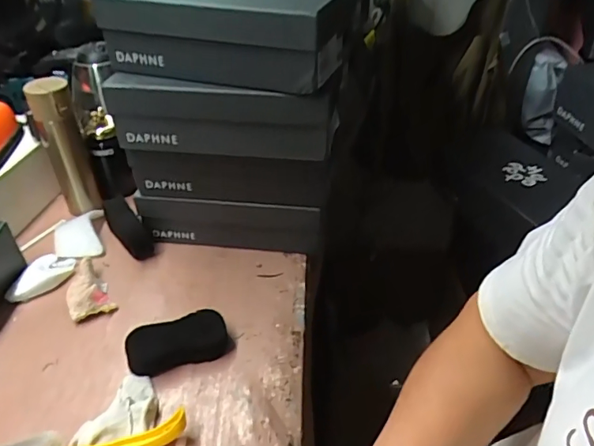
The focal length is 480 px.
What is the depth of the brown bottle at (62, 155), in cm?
81.0
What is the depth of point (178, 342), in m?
0.615
